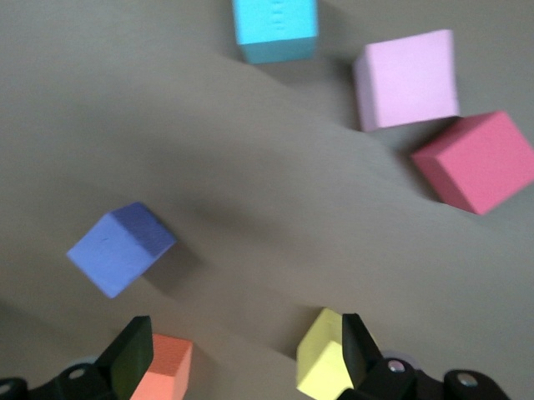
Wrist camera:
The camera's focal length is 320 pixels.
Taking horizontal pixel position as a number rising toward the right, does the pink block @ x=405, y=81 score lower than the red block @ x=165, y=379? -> no
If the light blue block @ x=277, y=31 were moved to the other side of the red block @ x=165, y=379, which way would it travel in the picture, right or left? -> left
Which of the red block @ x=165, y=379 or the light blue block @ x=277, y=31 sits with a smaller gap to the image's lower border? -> the red block
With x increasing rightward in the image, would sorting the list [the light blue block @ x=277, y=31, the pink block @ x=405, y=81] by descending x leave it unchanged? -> no
